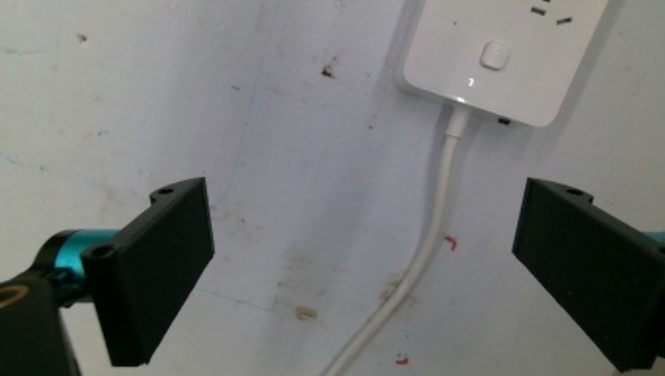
**Camera-to-power strip at x=501, y=54 range, in millimetres?**
173 mm

**Is it more than 100 mm from the camera to the surface at x=234, y=278? (yes/no)**
Yes

**Let me know the depth of the surface at x=156, y=166. Answer in millimetres.**
226 mm

**Estimate the real-world distance between the power strip at x=501, y=54 and the surface at x=485, y=249. Answer in millimetres.**
123 mm

**What depth does the camera see the surface at x=68, y=57 at, in millimetres?**
214 mm

**In this picture, how far from the camera is the surface at x=541, y=165, in millimetres?**
214 mm

